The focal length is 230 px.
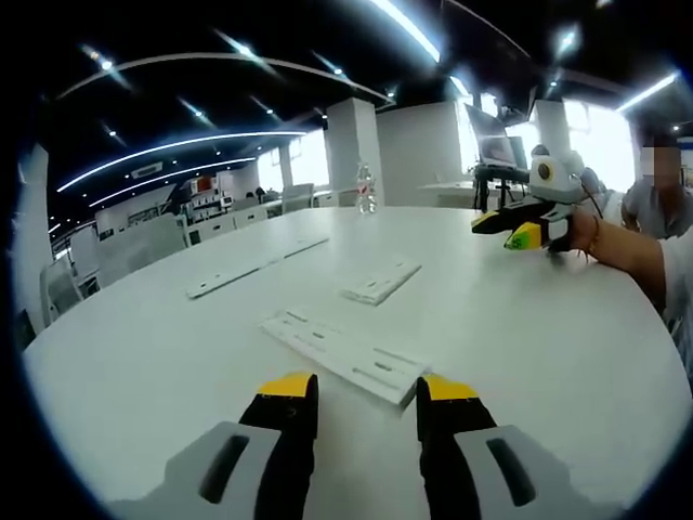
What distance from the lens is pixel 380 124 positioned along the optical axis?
4511mm

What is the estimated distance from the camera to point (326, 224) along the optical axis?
2.089 feet

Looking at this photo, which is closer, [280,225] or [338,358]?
[338,358]

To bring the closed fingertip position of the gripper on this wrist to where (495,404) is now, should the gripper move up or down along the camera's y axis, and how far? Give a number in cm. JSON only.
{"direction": "down", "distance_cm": 2.9}

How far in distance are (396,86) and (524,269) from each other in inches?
175.66

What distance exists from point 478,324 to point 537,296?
0.092 meters

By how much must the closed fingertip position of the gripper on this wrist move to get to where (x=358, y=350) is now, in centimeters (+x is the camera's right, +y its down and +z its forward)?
(0.1, 1.1, 3.9)

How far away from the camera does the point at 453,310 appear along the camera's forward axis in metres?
0.196

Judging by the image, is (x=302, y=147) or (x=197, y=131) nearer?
(x=197, y=131)

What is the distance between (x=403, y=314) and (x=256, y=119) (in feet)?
17.067

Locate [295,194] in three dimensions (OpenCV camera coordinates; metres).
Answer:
(-0.784, -0.862, 2.524)

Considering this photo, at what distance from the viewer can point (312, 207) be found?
2647 mm

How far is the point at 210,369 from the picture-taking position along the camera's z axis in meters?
0.144

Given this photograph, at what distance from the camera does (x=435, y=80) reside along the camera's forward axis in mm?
2921

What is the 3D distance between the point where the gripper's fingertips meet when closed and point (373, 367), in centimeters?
2.9

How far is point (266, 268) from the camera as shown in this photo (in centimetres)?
35.7

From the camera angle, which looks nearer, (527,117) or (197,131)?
(527,117)

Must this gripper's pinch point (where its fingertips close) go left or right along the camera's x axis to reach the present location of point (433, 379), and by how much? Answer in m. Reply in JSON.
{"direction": "right", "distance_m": 0.036}

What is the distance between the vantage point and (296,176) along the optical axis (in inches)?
217.92

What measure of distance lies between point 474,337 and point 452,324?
0.025 metres

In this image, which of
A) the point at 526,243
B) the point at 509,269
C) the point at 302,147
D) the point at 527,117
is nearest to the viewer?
the point at 526,243

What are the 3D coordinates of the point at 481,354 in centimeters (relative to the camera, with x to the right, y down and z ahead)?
(8.5, 6.2, 13.9)

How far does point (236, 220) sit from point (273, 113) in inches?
124.15

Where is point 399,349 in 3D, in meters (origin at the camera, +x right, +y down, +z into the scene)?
(0.027, 0.060, 0.159)

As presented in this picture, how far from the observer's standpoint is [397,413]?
0.109 metres

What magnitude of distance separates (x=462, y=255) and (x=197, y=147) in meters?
6.181

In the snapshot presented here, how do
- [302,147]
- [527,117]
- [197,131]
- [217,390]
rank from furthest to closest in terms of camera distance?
[302,147] > [197,131] > [527,117] > [217,390]
